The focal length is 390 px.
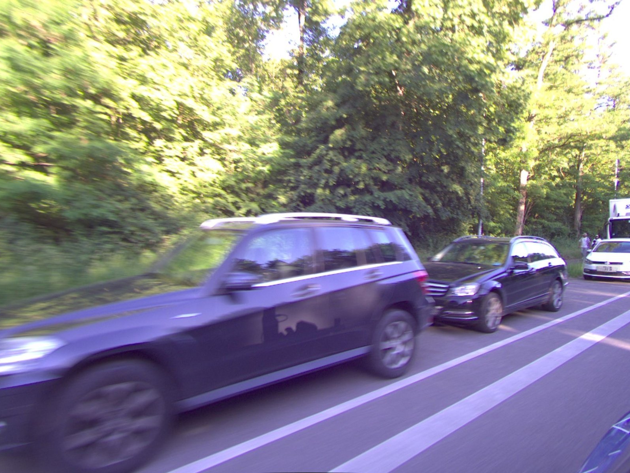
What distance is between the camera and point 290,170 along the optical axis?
1516cm

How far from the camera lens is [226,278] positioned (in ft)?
15.0

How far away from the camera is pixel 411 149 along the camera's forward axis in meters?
14.4

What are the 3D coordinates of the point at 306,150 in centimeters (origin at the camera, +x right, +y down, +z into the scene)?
(-35, -349, 1651)

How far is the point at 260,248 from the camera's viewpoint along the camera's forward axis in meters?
4.45

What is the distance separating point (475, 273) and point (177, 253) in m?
4.55

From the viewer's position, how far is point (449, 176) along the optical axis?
15.6 m

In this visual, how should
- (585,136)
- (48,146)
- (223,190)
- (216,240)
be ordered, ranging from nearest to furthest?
(216,240) → (48,146) → (223,190) → (585,136)

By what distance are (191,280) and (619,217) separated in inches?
830

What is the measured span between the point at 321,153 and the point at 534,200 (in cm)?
2140

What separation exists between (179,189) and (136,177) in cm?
221

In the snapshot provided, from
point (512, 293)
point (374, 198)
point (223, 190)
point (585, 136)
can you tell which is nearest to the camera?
point (512, 293)

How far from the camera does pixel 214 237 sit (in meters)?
3.63

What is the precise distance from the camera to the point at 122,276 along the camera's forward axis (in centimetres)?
360

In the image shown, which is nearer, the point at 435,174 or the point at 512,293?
the point at 512,293

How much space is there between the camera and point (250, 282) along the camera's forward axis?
458cm

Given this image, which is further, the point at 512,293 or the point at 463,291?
the point at 512,293

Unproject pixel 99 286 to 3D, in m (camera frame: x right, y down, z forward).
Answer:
(-1.63, 0.36, 2.94)

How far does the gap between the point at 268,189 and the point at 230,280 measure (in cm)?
1125

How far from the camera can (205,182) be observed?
50.1ft

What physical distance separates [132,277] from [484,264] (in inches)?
214

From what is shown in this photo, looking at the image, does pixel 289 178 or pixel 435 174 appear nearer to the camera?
pixel 435 174

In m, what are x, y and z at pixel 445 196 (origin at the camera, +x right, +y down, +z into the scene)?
(5.29, -1.55, 15.83)
